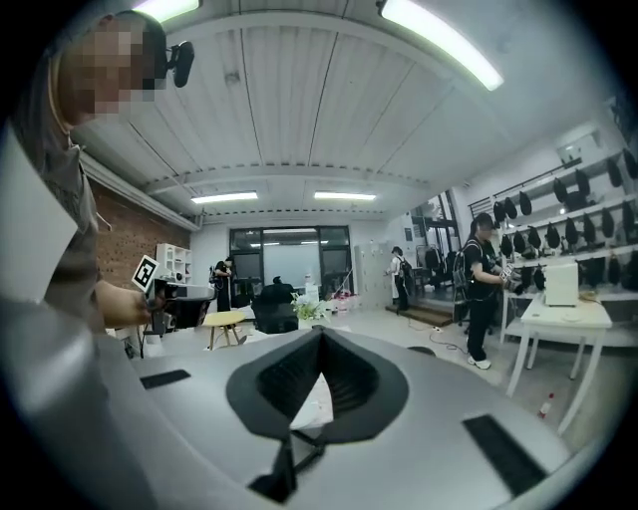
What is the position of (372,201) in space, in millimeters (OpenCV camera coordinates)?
(1298, -1425, 3735)

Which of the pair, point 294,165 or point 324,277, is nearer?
point 294,165

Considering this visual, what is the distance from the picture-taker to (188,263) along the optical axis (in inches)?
118.30

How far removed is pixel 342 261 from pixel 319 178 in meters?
2.668

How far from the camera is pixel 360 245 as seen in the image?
12.807 feet

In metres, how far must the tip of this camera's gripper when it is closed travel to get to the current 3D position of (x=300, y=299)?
0.714

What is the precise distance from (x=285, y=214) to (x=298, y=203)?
61.8 cm

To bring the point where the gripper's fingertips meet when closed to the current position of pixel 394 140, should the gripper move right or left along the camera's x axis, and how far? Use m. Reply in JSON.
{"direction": "right", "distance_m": 1.015}

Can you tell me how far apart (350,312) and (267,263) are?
2575 mm

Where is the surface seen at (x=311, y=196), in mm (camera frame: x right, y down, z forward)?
(-261, -1350, 3299)

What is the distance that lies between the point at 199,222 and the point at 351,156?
12.897ft

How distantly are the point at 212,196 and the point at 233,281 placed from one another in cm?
243.2

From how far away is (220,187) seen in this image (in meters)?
2.437

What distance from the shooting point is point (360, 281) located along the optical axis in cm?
395.4

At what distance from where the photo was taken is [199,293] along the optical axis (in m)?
0.249

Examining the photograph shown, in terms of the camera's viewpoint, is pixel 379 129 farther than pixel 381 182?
No

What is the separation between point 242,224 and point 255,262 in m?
1.111

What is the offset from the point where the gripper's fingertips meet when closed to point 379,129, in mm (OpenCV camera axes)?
(732, -1676, 1435)

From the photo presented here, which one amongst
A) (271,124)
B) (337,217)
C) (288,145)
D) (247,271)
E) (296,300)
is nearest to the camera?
(296,300)

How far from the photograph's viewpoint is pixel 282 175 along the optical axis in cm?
215.8

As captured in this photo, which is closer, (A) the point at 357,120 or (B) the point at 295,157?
(A) the point at 357,120

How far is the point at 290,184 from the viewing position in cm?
274.3

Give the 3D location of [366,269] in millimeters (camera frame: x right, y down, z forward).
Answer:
(1133, 359, 3840)

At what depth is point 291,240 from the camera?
4.241 metres

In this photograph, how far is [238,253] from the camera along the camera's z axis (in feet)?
12.719

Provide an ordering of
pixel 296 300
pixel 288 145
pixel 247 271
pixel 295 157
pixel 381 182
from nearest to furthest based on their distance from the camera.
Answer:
pixel 296 300
pixel 288 145
pixel 295 157
pixel 381 182
pixel 247 271

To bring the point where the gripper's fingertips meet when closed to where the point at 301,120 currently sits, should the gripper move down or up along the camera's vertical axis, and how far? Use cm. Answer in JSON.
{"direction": "up", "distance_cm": 161.8}
